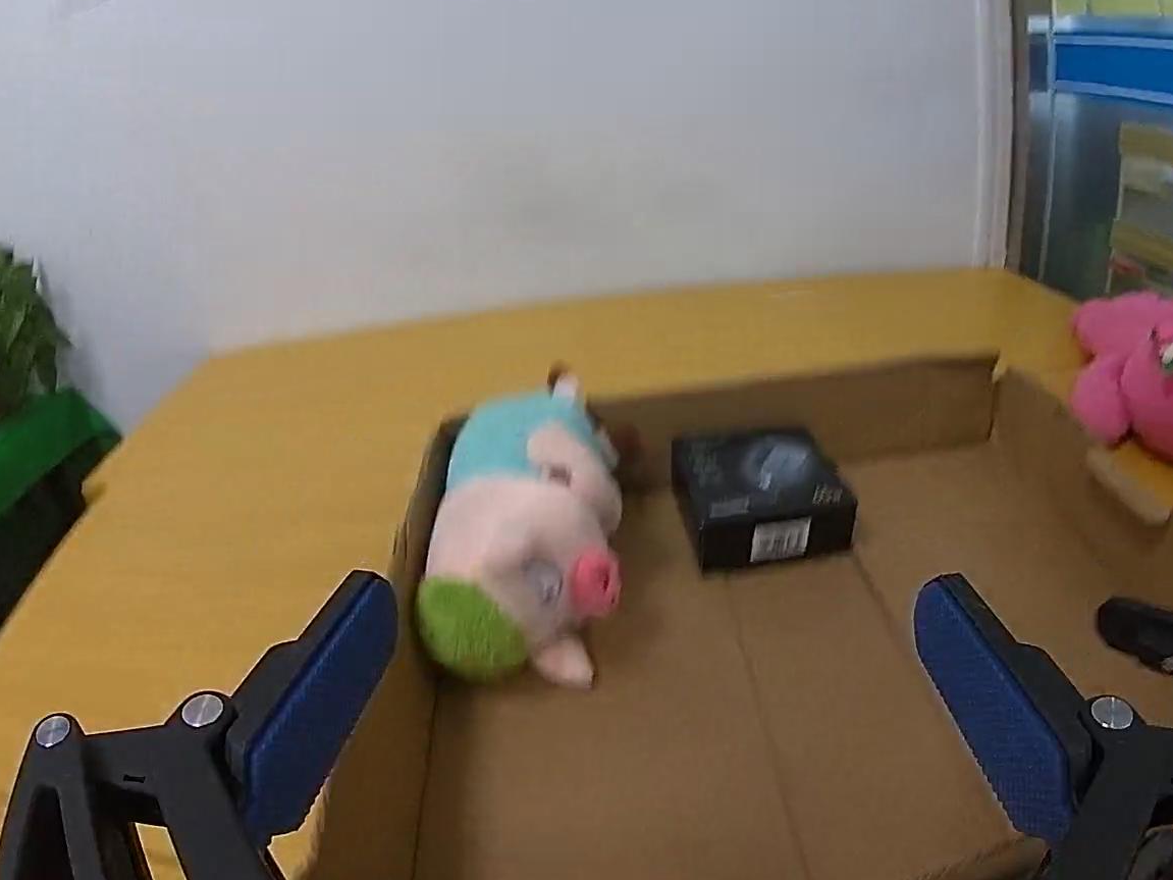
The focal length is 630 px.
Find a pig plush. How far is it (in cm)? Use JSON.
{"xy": [521, 557], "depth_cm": 28.6}
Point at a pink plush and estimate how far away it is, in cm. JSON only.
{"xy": [1155, 382], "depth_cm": 41.5}
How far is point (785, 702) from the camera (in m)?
0.284
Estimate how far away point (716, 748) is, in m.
0.262
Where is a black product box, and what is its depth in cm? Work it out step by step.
Pixel: (758, 498)
Edge pixels: (682, 506), (847, 487)
Size in the image = √((847 - 682)² + (506 - 487)²) = 166 px
True size ≈ 10.5 cm
Distance = focal length × true size / size in the image = 630 × 10.5 / 166 = 39.8 cm
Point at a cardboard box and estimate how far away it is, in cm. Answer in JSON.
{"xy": [764, 783], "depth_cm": 24.2}
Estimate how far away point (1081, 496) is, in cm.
35.9
